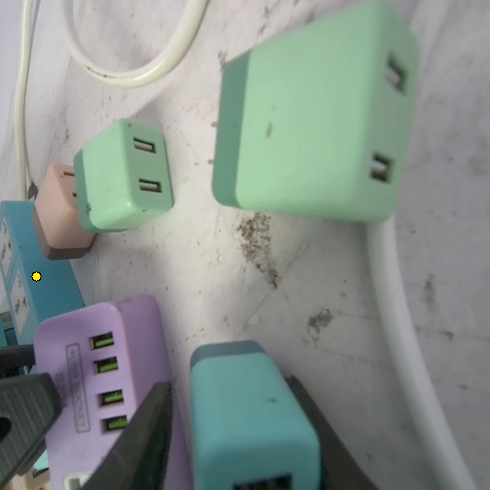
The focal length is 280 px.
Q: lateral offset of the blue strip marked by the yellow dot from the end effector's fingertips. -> Left: 12.7 cm.
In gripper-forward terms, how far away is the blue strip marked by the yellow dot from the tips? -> 9.7 cm.
